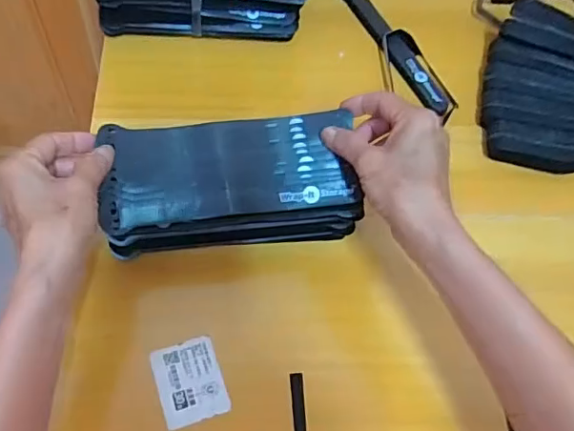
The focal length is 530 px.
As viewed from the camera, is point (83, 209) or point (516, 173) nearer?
point (83, 209)

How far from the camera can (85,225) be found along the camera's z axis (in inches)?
12.15

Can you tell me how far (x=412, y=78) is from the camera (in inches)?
21.65

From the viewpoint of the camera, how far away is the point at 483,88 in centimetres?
56.4

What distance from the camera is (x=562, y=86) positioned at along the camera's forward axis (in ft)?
1.840

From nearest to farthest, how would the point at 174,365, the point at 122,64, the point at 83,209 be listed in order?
the point at 83,209
the point at 174,365
the point at 122,64

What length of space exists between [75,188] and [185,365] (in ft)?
0.543

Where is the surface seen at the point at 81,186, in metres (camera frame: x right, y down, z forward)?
(-0.131, -0.018, 0.323)

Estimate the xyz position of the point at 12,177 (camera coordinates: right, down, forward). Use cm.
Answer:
(-17.1, -2.3, 31.2)

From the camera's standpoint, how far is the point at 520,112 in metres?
0.545

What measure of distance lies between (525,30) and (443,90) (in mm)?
108

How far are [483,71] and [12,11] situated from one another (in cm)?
56.9

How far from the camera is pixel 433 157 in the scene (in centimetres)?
36.1

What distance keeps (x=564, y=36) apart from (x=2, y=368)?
596mm

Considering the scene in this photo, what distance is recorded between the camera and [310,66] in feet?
1.881

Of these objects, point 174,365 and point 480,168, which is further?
point 480,168

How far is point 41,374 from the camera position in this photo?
276 mm

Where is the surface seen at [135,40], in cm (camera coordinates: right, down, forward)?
(-16.0, -18.4, 53.9)

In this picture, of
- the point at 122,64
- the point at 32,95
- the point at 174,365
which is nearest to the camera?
the point at 174,365

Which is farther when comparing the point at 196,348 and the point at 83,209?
the point at 196,348

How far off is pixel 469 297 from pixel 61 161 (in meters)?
0.289

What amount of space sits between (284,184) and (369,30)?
26.3 centimetres

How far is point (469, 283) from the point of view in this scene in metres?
0.329
